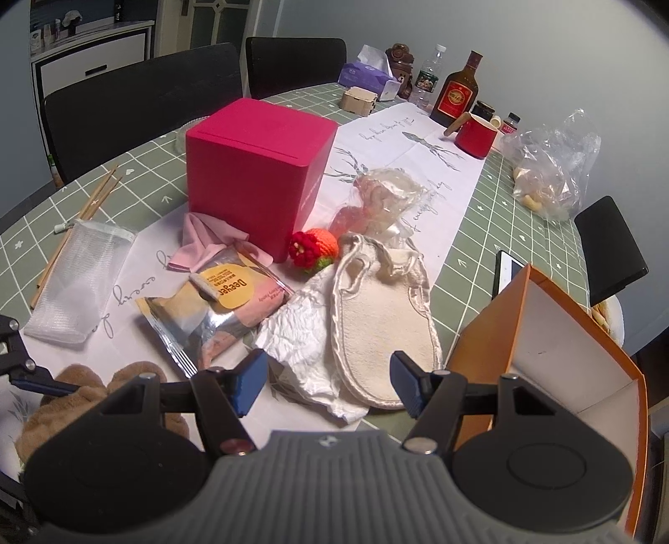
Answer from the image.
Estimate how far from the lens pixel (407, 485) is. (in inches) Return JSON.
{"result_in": 1.6}
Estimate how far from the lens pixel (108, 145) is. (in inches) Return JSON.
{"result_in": 14.1}
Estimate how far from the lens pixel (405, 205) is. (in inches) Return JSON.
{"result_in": 11.3}
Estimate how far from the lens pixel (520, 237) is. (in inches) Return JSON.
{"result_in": 19.5}
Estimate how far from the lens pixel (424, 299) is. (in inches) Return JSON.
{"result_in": 12.4}
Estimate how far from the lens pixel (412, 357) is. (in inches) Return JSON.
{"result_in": 10.8}
